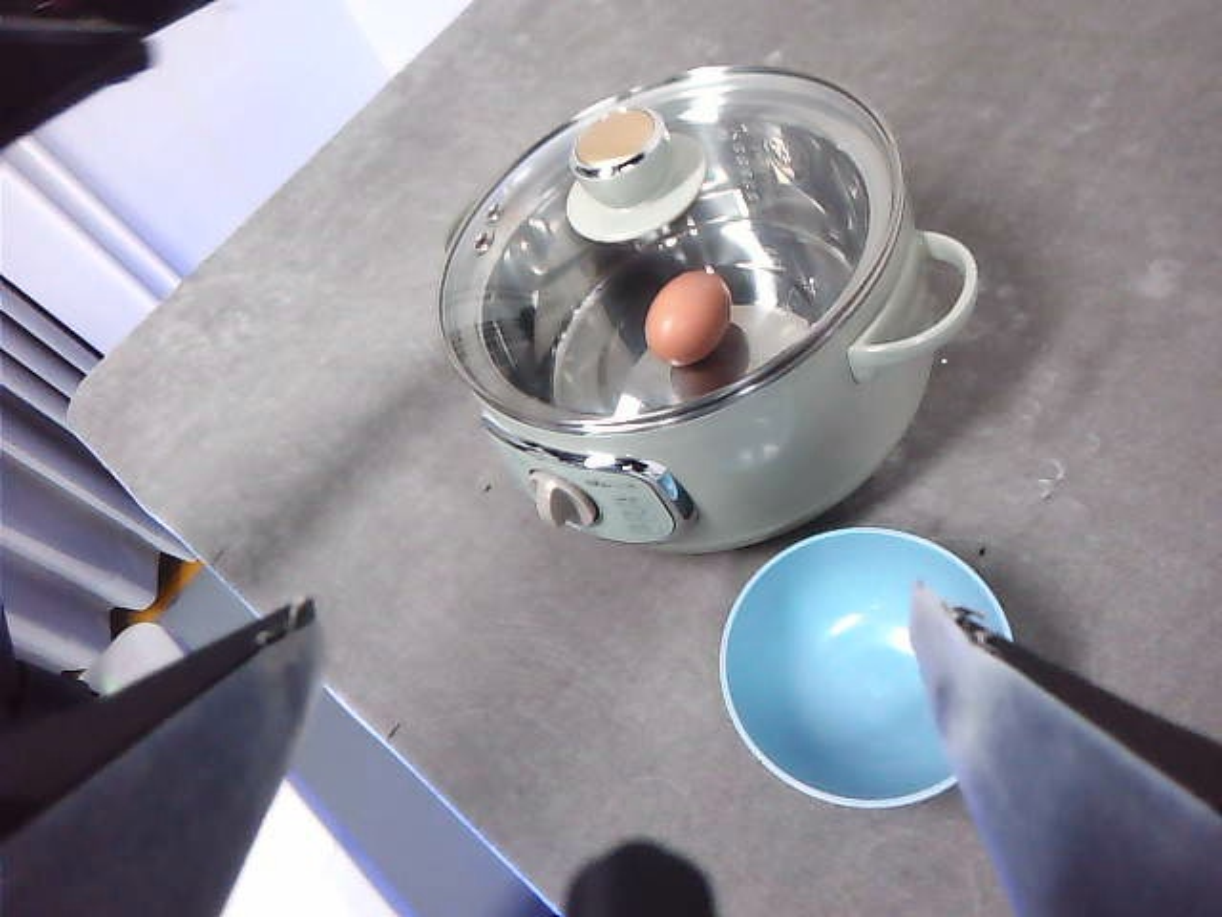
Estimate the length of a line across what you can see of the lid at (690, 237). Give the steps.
Physical size ≈ 23.6 cm
Opposite edges: (452, 360), (888, 135)
Size in the image = √((888 - 452)² + (360 - 135)²) = 491 px
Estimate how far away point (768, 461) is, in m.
0.39
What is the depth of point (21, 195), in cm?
127.3
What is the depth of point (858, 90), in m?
0.65
